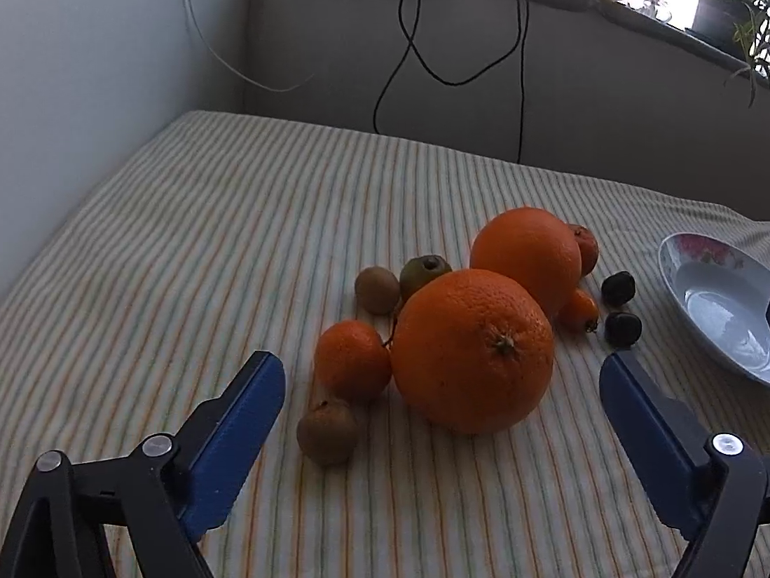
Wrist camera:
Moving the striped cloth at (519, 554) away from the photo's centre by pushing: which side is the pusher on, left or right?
Left.
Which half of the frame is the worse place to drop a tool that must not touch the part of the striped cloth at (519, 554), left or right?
Right.
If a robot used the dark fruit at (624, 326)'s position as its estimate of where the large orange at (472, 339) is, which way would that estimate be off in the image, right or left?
Right.
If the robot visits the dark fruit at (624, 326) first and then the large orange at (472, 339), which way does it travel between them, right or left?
Left.
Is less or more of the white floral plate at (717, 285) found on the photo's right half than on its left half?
More.
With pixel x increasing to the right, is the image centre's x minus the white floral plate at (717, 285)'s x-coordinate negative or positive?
Negative.
